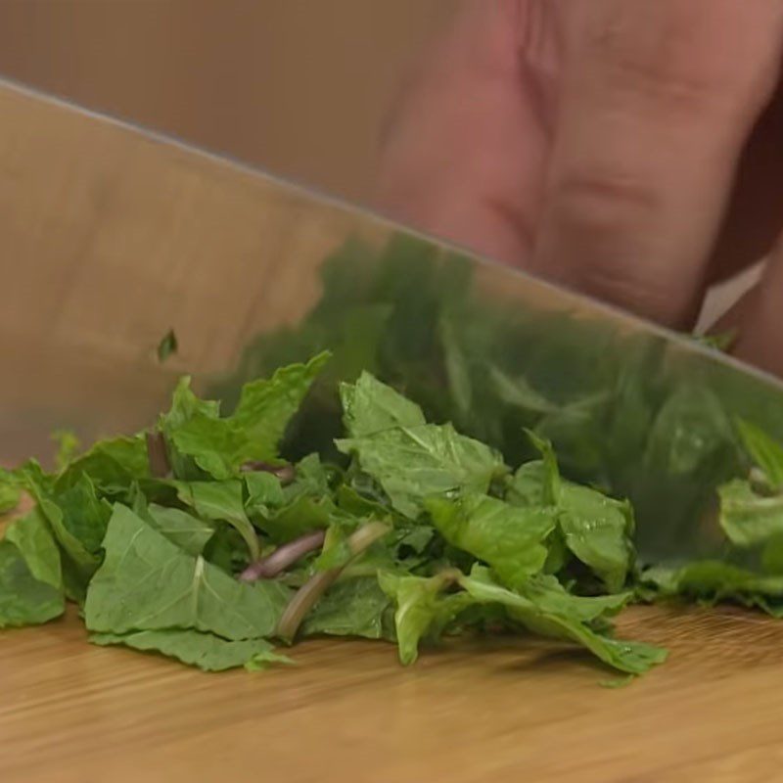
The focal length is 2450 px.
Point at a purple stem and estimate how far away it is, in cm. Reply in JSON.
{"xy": [283, 557], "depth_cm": 26.4}
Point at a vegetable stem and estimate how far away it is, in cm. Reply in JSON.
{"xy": [325, 581], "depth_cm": 25.8}
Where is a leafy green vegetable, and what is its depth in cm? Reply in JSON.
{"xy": [562, 624], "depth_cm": 25.3}
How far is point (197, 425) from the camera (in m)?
0.266
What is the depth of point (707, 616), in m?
0.272
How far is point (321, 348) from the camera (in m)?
0.293
